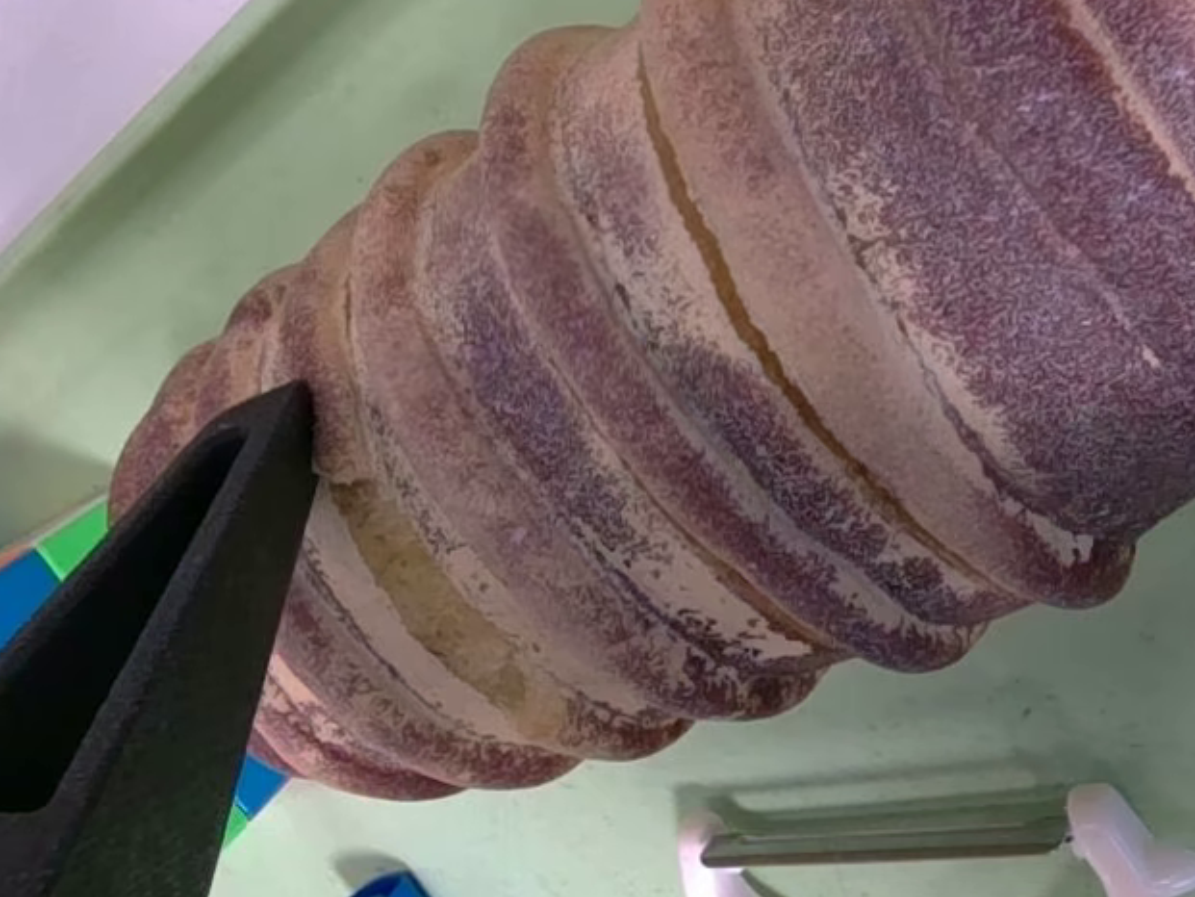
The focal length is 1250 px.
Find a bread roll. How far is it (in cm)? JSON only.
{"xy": [832, 274], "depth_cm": 8.2}
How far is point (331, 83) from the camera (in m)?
0.150
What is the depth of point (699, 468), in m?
0.092
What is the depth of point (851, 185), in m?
0.080
